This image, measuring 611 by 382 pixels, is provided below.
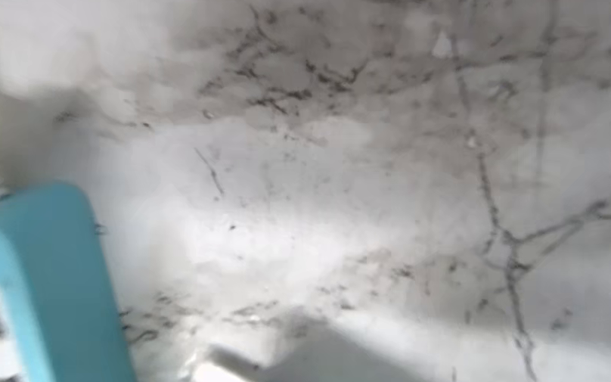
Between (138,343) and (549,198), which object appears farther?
(138,343)

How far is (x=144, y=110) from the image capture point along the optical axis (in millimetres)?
119

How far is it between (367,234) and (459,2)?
0.048m

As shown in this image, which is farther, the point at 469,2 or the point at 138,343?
the point at 138,343

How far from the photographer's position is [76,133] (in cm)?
12.3

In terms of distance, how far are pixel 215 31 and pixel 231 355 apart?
0.076m

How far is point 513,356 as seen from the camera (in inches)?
4.77

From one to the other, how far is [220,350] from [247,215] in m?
0.036

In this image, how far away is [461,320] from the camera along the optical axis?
0.121 m

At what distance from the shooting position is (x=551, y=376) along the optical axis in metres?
0.121

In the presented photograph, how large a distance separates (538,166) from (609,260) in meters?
0.022

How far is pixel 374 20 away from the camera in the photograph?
0.108 m

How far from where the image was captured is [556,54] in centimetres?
10.6

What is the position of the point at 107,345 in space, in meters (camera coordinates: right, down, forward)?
(-0.052, 0.037, 0.124)

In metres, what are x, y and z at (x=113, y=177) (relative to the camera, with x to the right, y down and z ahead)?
(-0.050, -0.003, 0.124)

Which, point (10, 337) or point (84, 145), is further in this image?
point (84, 145)

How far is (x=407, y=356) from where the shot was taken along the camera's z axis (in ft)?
0.409

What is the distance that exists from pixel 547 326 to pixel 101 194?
0.346 feet

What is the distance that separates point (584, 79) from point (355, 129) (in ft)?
0.137

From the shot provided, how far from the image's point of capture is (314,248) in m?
0.121

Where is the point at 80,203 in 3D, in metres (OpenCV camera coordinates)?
(-0.059, 0.003, 0.123)
